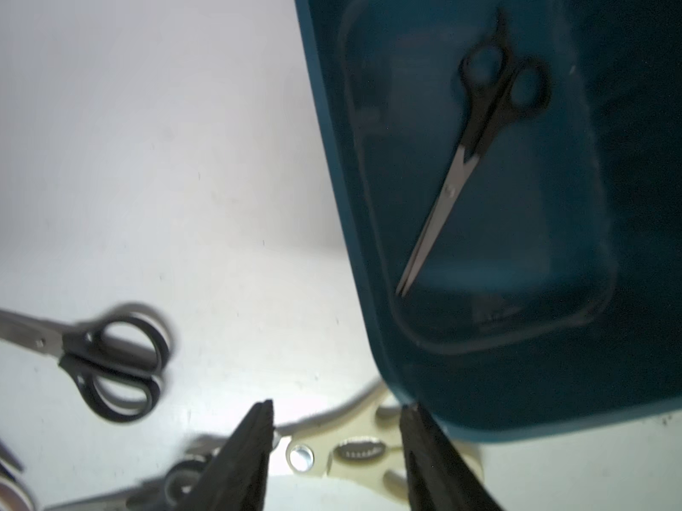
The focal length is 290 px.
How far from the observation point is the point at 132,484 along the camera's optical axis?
19.5 centimetres

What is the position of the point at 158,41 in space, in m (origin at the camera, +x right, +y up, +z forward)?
(-0.119, 0.130, 0.183)

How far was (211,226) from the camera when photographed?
186 mm

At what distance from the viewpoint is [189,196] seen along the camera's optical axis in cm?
18.6

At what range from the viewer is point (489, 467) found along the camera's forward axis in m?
0.187

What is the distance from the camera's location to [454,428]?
120 mm

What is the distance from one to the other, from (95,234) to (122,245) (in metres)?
0.020

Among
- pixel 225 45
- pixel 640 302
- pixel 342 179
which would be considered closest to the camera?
pixel 342 179

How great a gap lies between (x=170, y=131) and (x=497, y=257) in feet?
0.725

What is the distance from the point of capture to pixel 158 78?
0.602 ft

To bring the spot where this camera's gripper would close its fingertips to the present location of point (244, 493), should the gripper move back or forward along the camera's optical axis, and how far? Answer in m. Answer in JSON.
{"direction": "back", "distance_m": 0.025}

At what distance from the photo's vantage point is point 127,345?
0.191 meters

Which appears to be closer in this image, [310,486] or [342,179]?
[342,179]

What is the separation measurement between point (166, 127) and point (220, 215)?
0.213ft

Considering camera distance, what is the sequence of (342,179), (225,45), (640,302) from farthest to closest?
(225,45) → (640,302) → (342,179)

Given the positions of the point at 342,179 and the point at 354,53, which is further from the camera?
the point at 354,53

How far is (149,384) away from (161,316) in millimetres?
41

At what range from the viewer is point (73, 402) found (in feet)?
0.638

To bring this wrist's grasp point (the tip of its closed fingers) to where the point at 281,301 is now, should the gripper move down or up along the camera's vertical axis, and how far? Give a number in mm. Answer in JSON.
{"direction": "up", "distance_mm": 22}

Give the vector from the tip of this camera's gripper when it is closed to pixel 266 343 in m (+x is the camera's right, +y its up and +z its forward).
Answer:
(-0.048, -0.004, 0.093)

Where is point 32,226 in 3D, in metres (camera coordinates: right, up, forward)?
(-0.211, 0.019, 0.190)

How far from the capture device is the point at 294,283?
0.611 feet

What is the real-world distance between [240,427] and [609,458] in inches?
9.24

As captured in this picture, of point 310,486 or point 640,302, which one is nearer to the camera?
point 640,302

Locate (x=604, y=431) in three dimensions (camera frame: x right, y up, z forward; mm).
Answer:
(165, -103, 184)

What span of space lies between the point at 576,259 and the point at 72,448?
0.351 m

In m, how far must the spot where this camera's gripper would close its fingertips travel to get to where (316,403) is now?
0.103
